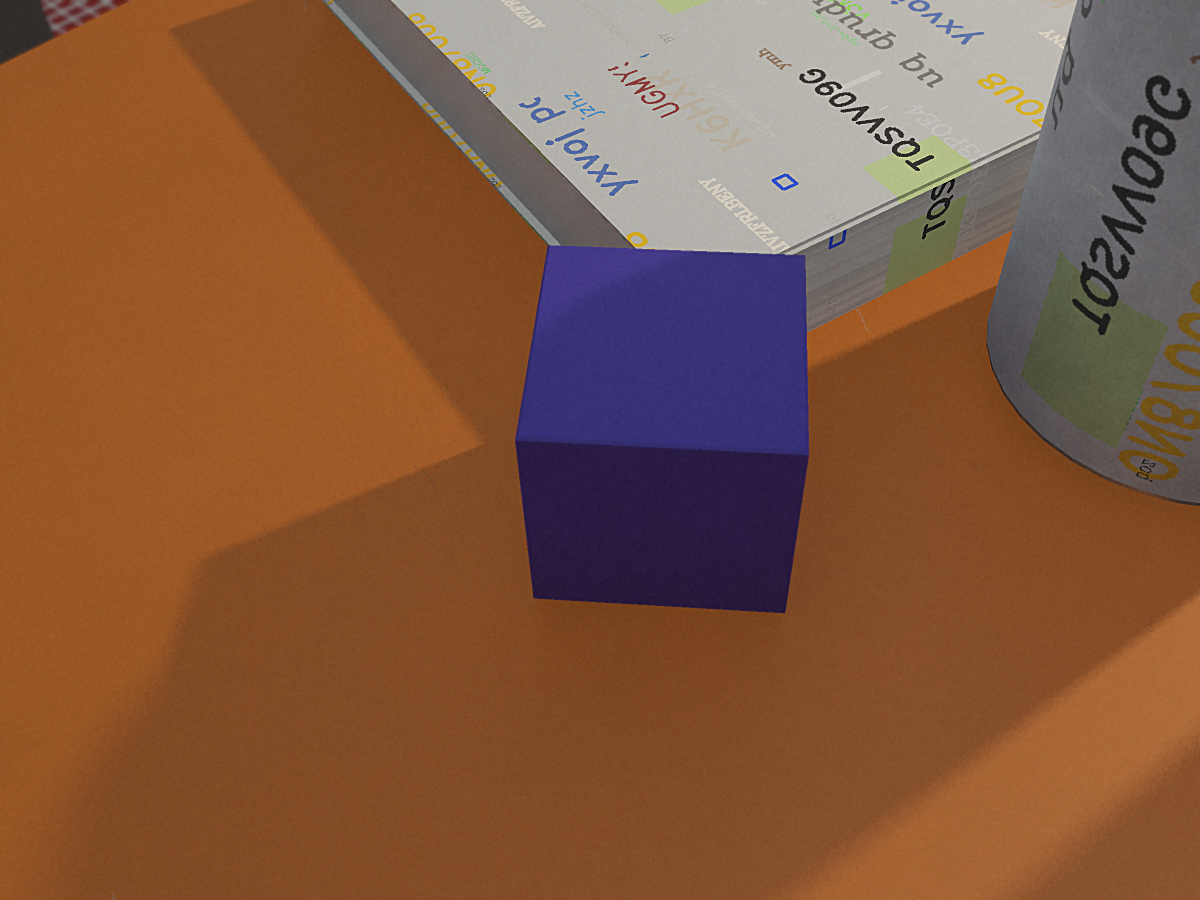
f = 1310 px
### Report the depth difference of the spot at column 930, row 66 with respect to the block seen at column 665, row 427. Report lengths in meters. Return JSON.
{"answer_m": 0.088}

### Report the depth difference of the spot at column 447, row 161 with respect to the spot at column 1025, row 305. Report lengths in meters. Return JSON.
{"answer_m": 0.073}

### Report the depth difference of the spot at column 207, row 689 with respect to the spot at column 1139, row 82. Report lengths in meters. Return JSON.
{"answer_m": 0.030}

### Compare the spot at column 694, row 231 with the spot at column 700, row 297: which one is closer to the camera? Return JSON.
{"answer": "spot at column 700, row 297"}

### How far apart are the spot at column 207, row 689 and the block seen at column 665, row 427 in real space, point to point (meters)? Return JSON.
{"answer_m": 0.090}

